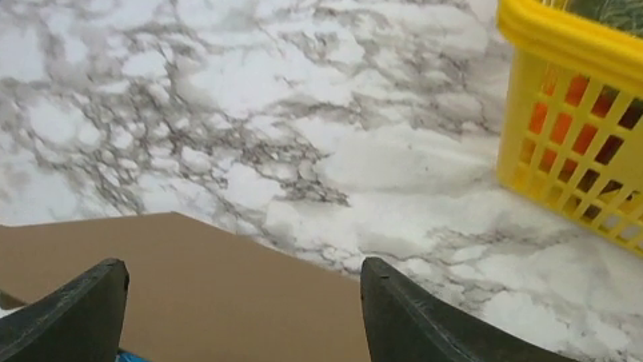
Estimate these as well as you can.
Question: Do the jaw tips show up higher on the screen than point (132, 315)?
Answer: Yes.

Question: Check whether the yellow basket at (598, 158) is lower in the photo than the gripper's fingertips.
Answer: No.

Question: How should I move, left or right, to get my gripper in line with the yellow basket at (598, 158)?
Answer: Right, that's it.

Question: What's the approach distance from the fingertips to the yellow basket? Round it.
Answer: 6 in.

